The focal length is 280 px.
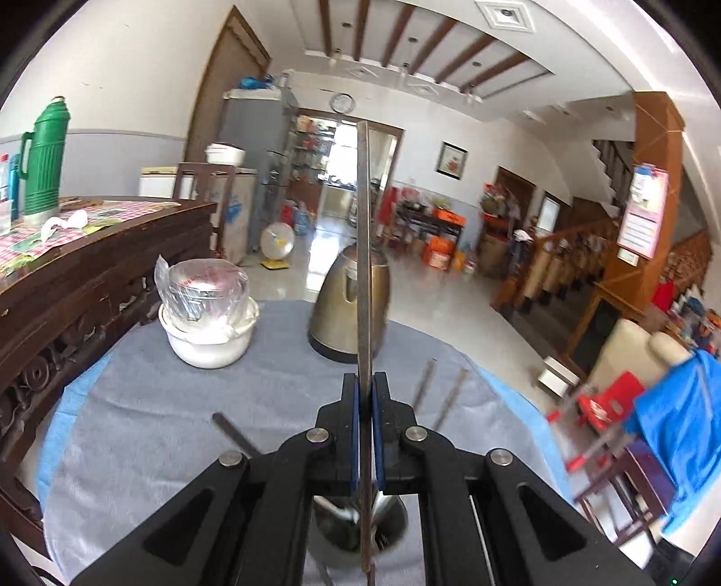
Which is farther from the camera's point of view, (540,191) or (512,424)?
(540,191)

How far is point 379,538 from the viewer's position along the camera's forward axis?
0.583ft

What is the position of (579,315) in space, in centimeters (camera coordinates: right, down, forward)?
(231.1, 7.0, 221.6)

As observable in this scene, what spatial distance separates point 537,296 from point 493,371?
1714 mm

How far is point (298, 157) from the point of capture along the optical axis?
3.95 meters

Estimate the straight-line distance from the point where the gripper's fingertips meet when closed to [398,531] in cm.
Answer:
17.6

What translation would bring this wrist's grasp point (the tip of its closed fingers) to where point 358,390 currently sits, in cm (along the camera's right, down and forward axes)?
(0.0, -0.1, -1.8)

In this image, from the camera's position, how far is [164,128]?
1310mm

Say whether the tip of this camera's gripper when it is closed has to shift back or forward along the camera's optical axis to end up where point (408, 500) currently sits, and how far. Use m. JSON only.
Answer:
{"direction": "forward", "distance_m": 0.170}

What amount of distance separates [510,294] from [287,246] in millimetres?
2554

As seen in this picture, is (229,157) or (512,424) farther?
(229,157)

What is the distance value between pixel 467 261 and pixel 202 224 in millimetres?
4415

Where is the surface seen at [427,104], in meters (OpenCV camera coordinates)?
(1.129, -3.361, 3.543)

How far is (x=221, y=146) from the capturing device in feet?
5.70

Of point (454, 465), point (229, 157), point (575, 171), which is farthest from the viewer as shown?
point (575, 171)

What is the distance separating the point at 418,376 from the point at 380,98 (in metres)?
4.60

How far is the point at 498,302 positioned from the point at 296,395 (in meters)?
3.22

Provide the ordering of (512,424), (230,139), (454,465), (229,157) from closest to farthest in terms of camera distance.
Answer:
1. (454,465)
2. (512,424)
3. (229,157)
4. (230,139)

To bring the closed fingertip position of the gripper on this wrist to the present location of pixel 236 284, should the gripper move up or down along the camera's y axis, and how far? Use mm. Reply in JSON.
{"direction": "up", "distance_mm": 74}

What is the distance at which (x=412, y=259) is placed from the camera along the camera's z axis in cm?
411.8

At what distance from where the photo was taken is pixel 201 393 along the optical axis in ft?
1.24

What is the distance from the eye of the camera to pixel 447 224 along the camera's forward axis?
12.704 feet

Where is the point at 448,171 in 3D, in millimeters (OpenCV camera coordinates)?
(1513, -2337, 4100)

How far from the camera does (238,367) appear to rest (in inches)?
18.00

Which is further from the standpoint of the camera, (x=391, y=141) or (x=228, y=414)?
(x=391, y=141)

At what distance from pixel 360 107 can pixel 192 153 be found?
9.695 feet

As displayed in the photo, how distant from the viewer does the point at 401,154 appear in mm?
3982
